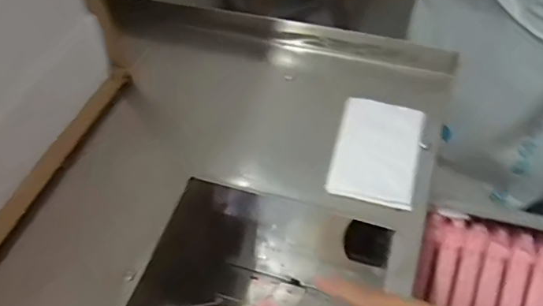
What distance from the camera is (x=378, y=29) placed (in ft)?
5.04

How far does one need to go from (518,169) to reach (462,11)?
301 mm

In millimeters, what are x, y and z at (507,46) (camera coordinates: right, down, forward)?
(376, -170, 778)

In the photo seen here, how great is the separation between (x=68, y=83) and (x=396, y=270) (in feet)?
1.08

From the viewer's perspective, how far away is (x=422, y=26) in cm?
100.0

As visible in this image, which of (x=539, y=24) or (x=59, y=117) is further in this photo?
(x=539, y=24)

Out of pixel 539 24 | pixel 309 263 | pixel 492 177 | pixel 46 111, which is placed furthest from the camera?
pixel 492 177

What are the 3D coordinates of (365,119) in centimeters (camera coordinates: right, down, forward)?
(8.2, -2.9, 42.7)

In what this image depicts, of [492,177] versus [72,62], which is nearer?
[72,62]

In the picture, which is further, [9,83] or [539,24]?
[539,24]

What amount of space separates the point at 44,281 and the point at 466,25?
0.76 meters

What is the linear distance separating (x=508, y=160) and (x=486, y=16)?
260 mm

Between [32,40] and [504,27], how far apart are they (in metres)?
0.67

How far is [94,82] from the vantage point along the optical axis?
460 mm

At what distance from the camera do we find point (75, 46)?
45.2cm

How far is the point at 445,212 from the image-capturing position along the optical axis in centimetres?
41.0

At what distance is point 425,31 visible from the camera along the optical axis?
3.217 feet

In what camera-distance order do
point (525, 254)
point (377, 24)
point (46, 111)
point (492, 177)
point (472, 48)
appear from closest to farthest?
point (525, 254) → point (46, 111) → point (472, 48) → point (492, 177) → point (377, 24)

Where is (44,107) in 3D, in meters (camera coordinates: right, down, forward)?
(-0.200, -0.040, 0.433)

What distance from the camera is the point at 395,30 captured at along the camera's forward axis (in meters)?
1.55

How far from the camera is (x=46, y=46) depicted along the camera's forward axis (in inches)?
17.35

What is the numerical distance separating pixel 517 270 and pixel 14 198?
0.41 meters

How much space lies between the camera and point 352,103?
0.44m
